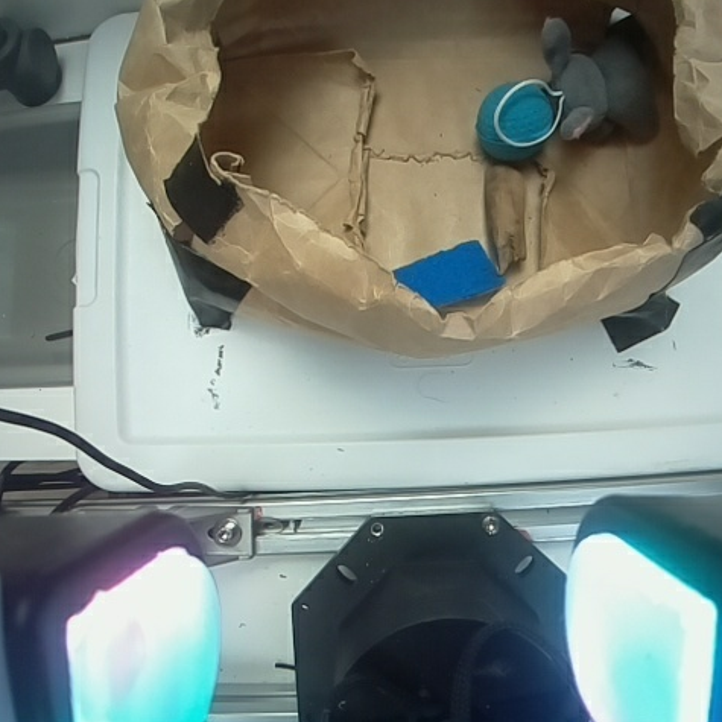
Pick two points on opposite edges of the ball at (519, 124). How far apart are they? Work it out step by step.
Real size ≈ 4.0 cm
Endpoints: (519, 82), (519, 163)
Size in the image = 163 − 82 = 81 px
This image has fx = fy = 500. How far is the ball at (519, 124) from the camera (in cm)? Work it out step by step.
Depth = focal length × real size / size in the image = 500 × 4.0 / 81 = 24.7 cm
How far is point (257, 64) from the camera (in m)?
0.287
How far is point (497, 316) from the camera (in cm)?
15.7
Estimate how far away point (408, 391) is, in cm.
28.3
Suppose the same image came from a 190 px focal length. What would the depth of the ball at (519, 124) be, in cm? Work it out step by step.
Depth = focal length × real size / size in the image = 190 × 4.0 / 81 = 9.4 cm
